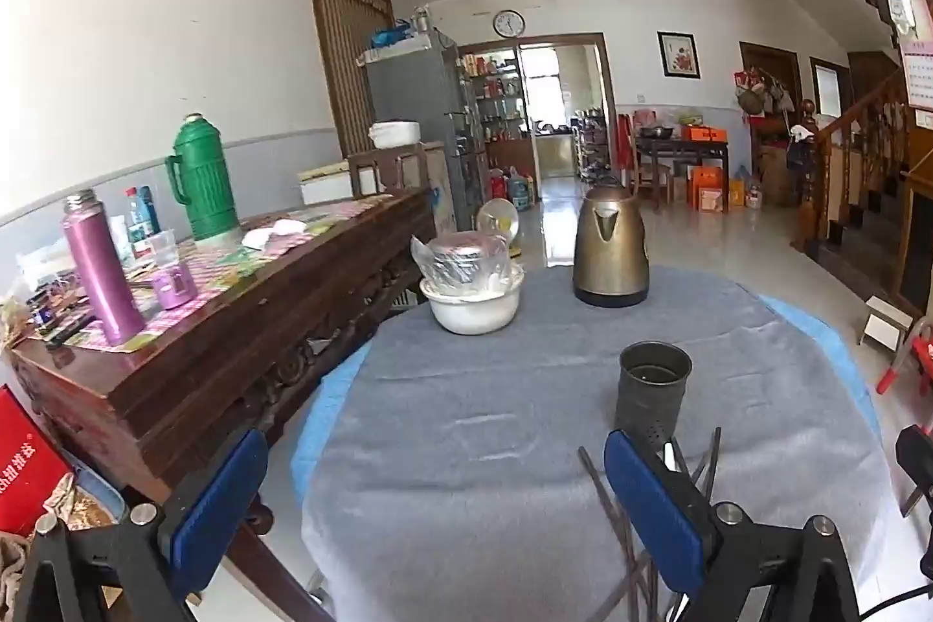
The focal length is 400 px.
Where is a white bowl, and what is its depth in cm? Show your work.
Pixel: (464, 315)
Edge pixels: (431, 310), (519, 296)
Size in the image = sqrt((519 - 431)^2 + (310 - 296)^2) = 89 px
Actual size: about 14.6 cm
Distance from the camera = focal length * actual size / size in the image = 400 * 14.6 / 89 = 65.6 cm
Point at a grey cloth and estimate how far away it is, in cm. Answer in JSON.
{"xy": [460, 538], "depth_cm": 31.7}
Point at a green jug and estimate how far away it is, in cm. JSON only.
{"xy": [198, 172], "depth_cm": 75.1}
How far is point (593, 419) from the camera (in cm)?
41.7
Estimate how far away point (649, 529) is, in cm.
7.5
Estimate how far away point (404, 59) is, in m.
2.643
